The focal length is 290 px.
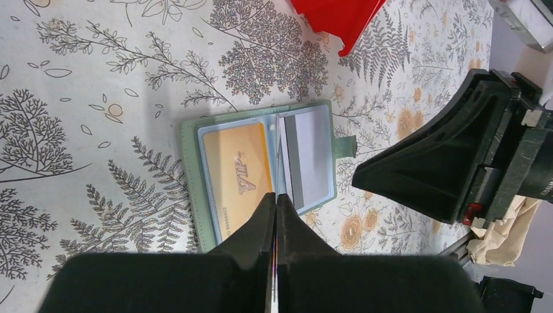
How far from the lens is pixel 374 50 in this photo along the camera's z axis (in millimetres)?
343

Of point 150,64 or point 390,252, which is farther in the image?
point 390,252

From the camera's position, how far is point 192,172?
0.663 ft

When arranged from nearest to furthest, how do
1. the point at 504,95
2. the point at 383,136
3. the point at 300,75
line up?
the point at 504,95 → the point at 300,75 → the point at 383,136

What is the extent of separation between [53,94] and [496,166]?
264 mm

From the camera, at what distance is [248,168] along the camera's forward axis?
22.9 centimetres

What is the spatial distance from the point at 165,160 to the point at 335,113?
181 mm

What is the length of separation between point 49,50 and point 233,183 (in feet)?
0.43

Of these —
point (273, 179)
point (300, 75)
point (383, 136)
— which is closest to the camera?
point (273, 179)

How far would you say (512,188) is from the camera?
0.585 ft

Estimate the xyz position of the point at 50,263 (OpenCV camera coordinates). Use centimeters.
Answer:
(-12.4, 5.9, 15.9)

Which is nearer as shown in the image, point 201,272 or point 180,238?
point 201,272

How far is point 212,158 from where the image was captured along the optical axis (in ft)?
0.68

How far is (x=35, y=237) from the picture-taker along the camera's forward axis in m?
0.15

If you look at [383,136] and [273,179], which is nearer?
[273,179]

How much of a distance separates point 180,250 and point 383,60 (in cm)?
31.1

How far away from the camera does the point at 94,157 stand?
6.68 inches

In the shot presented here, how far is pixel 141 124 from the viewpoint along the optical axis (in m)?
0.18

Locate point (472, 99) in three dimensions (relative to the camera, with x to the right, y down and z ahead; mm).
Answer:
(125, -36, 184)

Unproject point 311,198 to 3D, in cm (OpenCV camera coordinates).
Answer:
(3.4, 4.0, 27.9)

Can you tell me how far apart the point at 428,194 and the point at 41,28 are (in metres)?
0.26

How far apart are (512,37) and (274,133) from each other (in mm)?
696

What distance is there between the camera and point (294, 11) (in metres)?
0.26
